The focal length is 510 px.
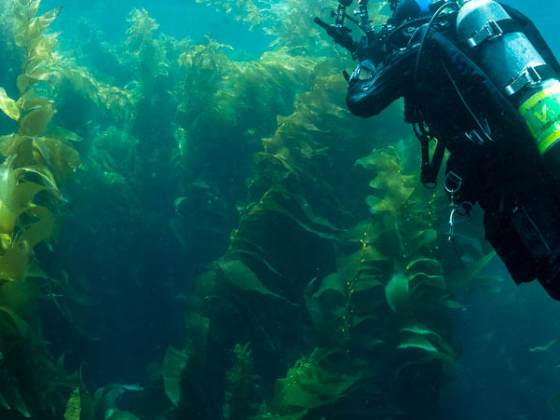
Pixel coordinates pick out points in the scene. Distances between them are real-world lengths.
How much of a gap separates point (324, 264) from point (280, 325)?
78 centimetres

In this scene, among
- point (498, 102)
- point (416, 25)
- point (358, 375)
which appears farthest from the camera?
point (358, 375)

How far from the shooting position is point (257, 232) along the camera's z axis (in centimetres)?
488

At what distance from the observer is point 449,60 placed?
110 inches

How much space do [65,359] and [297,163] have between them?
9.46ft

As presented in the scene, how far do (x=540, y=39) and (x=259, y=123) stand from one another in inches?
140

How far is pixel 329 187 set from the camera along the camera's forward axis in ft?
17.0

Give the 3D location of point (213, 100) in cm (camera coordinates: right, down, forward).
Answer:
(-73, -127, 594)

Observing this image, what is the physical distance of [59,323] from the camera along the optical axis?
4.97 m

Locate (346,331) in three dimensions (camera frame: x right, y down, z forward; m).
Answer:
(0.56, 1.00, 4.18)

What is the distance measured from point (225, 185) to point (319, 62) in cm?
182

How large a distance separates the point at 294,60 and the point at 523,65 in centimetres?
395

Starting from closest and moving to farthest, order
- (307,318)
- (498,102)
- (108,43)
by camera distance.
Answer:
(498,102), (307,318), (108,43)

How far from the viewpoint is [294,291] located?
16.7ft

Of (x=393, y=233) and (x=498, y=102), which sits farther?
(x=393, y=233)

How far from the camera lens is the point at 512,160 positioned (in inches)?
106

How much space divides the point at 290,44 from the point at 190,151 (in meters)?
2.65

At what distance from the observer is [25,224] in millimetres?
4273

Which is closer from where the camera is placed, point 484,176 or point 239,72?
point 484,176

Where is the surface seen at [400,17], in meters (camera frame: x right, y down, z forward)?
(0.84, -1.35, 3.43)

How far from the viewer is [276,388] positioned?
416cm

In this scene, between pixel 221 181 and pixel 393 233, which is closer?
pixel 393 233

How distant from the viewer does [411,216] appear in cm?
418
